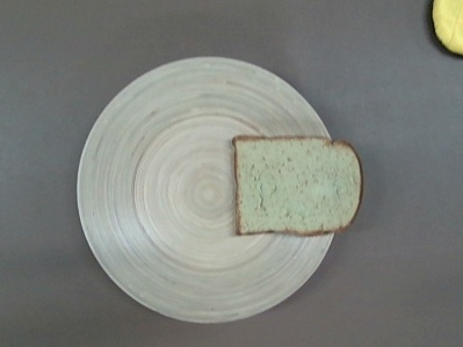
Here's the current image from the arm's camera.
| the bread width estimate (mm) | 139 |
